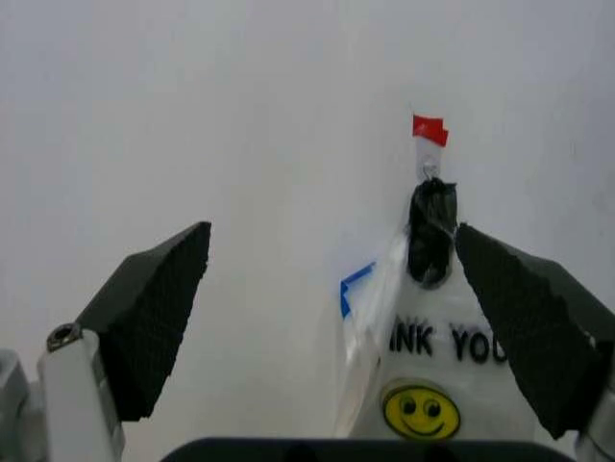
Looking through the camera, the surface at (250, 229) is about 458 mm away.
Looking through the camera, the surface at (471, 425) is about 458 mm away.
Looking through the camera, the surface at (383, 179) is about 482 mm away.
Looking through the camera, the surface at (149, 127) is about 436 mm away.
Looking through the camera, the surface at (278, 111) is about 459 mm away.
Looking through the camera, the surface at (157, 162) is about 439 mm away.
